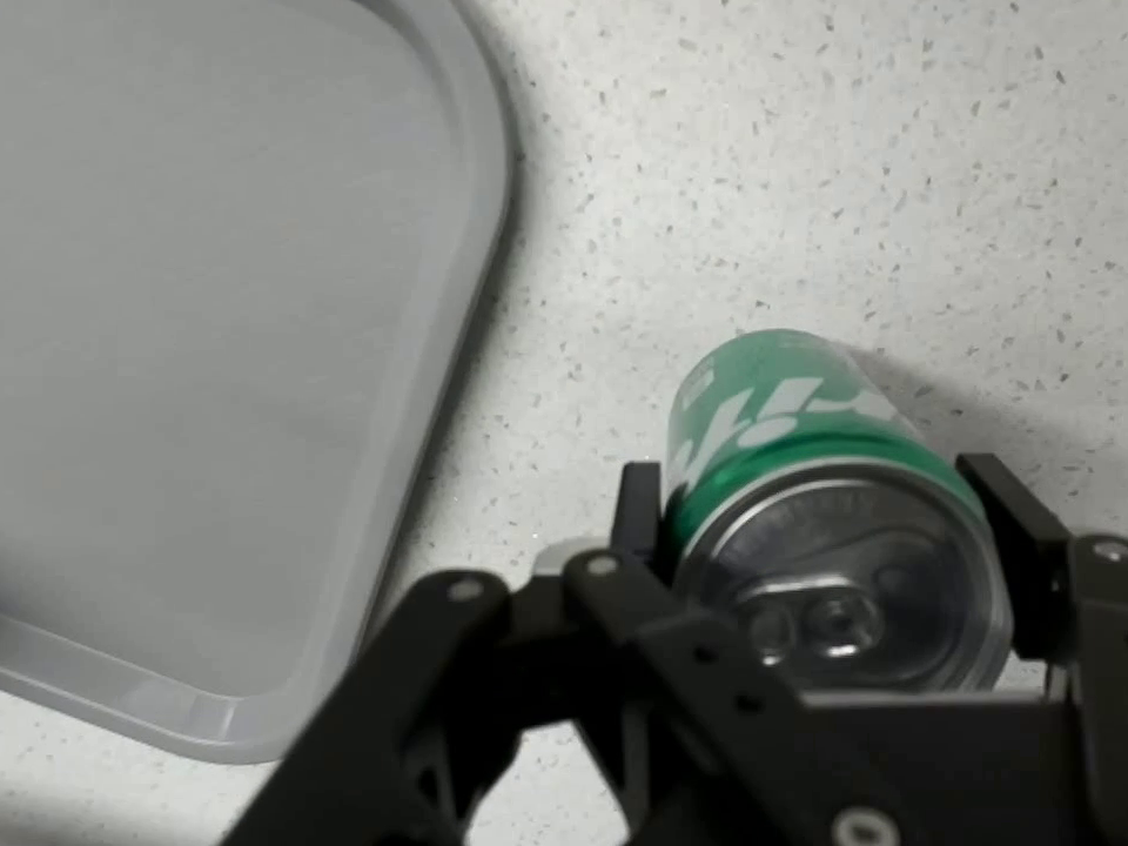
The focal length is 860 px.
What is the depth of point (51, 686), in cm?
32.5
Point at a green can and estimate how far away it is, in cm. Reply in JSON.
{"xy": [828, 536], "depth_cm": 13.5}
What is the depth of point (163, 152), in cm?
24.4
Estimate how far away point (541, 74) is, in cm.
22.6
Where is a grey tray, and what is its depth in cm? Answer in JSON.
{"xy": [202, 172], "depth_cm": 24.5}
